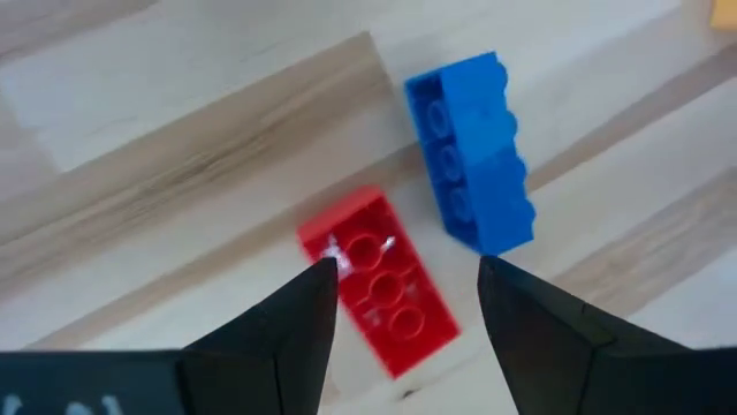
(1) Estimate, in the real 3D scene, the distance from the red block at [389, 295] to the blue block at [464, 119].
Solution: about 63mm
(2) Depth reading at the red block at [389, 295]?
Solution: about 129mm
(3) Length of the blue block at [464, 119] (longest side)?
Solution: about 62mm
(4) Can you tell how far the blue block at [464, 119] is from the camera?
Solution: about 111mm
